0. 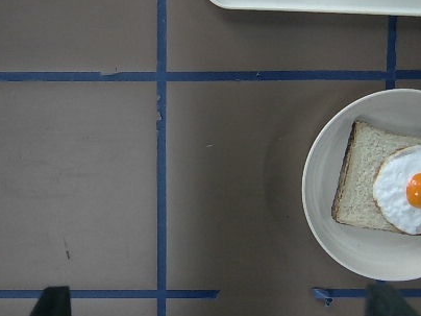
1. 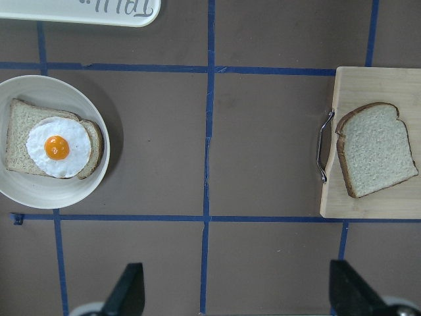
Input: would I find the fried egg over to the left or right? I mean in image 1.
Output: left
